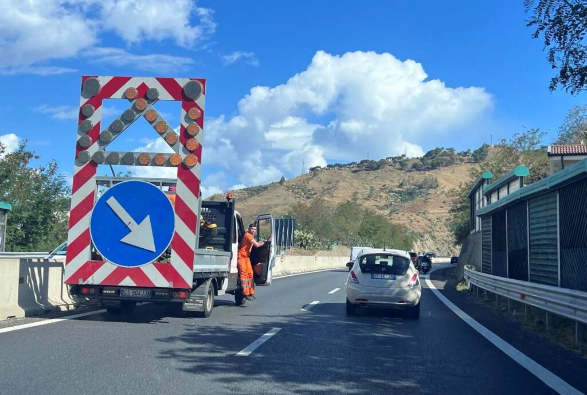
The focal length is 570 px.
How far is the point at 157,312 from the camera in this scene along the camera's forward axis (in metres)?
11.5

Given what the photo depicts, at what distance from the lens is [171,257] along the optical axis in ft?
31.0

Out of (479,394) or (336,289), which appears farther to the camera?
(336,289)

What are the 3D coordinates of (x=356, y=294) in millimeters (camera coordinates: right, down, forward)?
(1327, 2030, 12031)

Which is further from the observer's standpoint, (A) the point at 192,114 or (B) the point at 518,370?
(A) the point at 192,114

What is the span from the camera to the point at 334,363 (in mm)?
7078

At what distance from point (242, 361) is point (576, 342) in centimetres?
530

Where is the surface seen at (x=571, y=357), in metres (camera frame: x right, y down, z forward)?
(3.87, 2.23, 7.99)

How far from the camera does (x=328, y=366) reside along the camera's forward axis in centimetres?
686

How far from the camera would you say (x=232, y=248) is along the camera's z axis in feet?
40.7

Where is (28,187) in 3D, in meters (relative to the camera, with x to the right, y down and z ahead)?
(-13.57, -0.50, 29.39)

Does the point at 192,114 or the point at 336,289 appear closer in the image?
the point at 192,114

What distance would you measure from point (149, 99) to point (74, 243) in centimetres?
270

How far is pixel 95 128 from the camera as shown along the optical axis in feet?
31.4

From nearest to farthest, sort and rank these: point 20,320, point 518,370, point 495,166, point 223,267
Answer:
point 518,370 < point 20,320 < point 223,267 < point 495,166

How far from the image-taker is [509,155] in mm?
48469

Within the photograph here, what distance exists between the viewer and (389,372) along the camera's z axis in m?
6.63

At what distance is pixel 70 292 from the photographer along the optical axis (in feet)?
31.2

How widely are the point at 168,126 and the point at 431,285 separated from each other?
60.2ft

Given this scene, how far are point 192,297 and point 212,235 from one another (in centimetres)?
191

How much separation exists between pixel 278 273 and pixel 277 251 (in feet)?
30.5

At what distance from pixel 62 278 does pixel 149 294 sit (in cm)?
288

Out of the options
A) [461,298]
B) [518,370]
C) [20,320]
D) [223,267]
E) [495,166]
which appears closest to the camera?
[518,370]
